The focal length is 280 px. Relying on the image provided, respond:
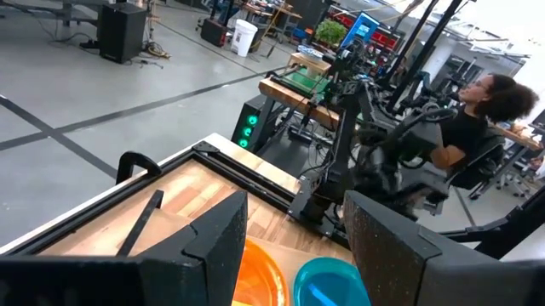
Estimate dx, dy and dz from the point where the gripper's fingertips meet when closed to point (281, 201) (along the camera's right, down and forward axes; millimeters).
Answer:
(10, 105, 645)

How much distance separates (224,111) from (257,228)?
2.75 meters

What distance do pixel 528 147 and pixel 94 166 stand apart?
15.020 ft

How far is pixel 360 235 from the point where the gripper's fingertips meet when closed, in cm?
2.8

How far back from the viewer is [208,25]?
5344 mm

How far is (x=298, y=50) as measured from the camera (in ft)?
6.83

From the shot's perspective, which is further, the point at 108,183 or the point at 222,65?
the point at 222,65

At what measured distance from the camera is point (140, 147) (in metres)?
2.17

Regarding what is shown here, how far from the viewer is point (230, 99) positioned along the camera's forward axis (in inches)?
141.64

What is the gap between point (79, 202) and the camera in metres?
1.56

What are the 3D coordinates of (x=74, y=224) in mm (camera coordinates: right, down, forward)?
(-347, 121, 475)

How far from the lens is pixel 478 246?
0.60 meters

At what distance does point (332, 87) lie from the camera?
1736mm

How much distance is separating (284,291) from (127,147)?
2.12 meters

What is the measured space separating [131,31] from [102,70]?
605 millimetres

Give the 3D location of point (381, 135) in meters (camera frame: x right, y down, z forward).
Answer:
(0.180, -0.034, 0.462)

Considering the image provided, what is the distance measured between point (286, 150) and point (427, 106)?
225.7cm

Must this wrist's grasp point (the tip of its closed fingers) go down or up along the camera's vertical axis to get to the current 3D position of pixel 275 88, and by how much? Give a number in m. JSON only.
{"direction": "up", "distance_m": 0.438}

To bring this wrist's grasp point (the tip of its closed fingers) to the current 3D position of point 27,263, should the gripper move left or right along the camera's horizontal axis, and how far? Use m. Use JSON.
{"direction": "left", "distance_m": 0.041}

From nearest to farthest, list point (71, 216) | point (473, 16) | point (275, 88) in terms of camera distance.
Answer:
1. point (71, 216)
2. point (275, 88)
3. point (473, 16)

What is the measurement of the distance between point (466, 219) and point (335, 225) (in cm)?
326.8

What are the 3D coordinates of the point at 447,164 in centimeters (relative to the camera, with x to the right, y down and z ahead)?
(113.6, 5.9, 179.3)

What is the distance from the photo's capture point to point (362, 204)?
0.09 metres

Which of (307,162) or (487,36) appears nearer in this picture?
(307,162)

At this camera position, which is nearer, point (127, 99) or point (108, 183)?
point (108, 183)

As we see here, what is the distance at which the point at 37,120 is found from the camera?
199.0 centimetres

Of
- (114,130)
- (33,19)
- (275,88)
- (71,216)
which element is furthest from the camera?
(33,19)
